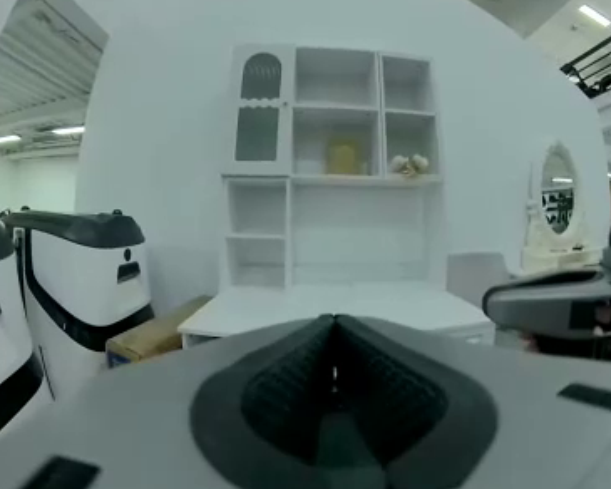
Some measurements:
The spot at (469,203) and the spot at (236,329): which of them is farther from the lens?
Answer:
That would be the spot at (469,203).
I want to know how far the spot at (533,139) is from the camera. Roughly is fine.
Answer:
The camera is 1178 mm from the spot at (533,139).
Depth check: which is nearer the camera, the spot at (203,141) or the spot at (261,161)?
Answer:
The spot at (261,161) is closer.
2000 mm: is the spot at (387,292) farther than that from the camera?
Answer:
No.
